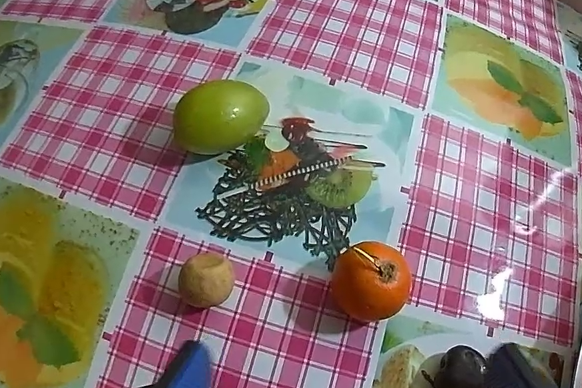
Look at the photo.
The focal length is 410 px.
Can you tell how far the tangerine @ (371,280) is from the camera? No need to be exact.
17 cm
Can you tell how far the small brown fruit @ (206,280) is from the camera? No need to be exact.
17 cm
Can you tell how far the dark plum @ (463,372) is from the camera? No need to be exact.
18 cm
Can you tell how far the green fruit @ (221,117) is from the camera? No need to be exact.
19 cm
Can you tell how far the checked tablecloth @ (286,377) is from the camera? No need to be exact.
18 cm
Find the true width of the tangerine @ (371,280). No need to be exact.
4 cm
